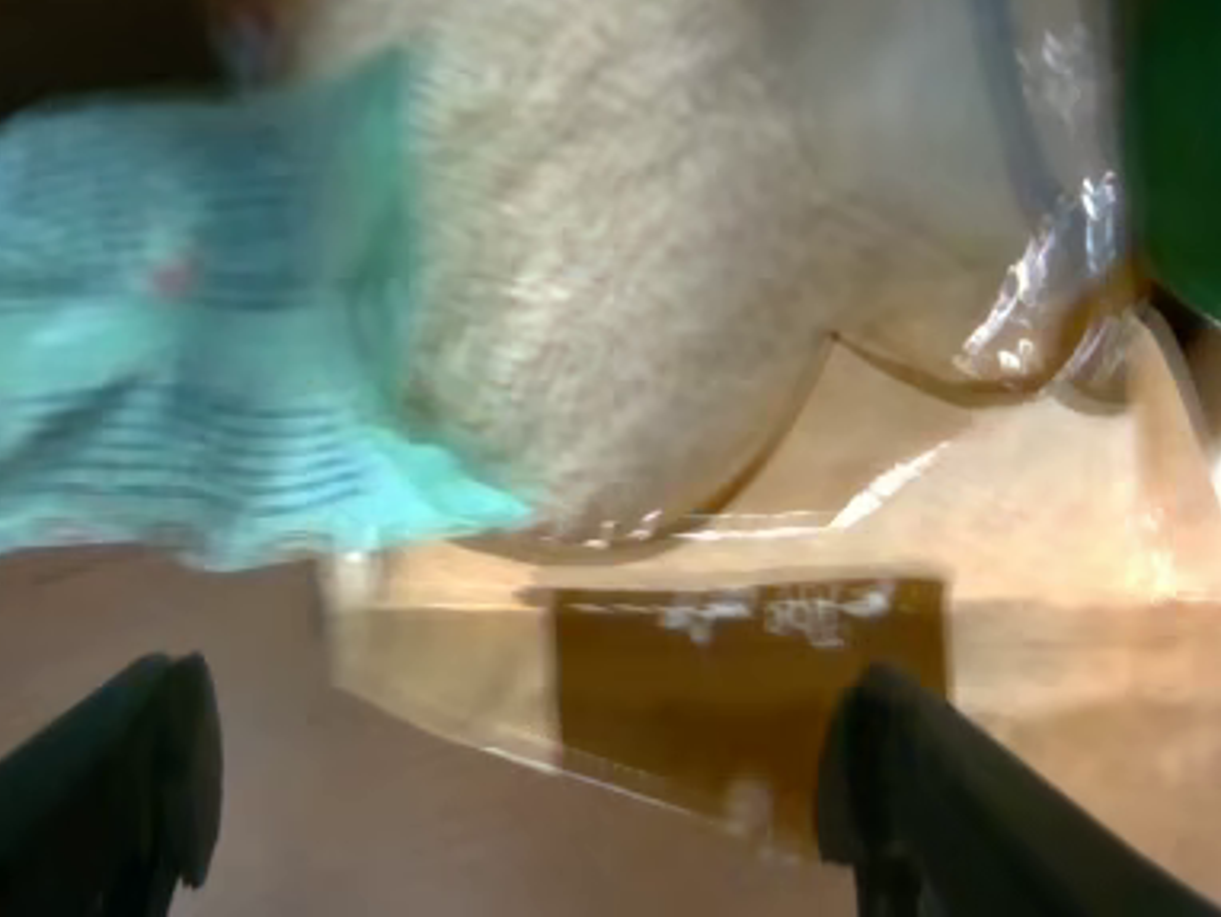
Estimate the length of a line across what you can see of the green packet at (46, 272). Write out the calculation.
Actual span ≈ 6.4 cm
Opposite edges: (30, 114), (74, 543)
Span in the image = √((74 − 30)² + (543 − 114)²) = 431 px
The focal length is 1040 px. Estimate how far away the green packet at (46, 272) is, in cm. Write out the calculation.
Distance from the camera = focal length × actual span / span in the image = 1040 × 6.4 / 431 = 15.4 cm
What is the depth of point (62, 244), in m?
0.14
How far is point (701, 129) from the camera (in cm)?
13.4
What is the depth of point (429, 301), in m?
0.14
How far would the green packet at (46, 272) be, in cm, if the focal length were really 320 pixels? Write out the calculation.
Distance from the camera = focal length × actual span / span in the image = 320 × 6.4 / 431 = 4.8 cm
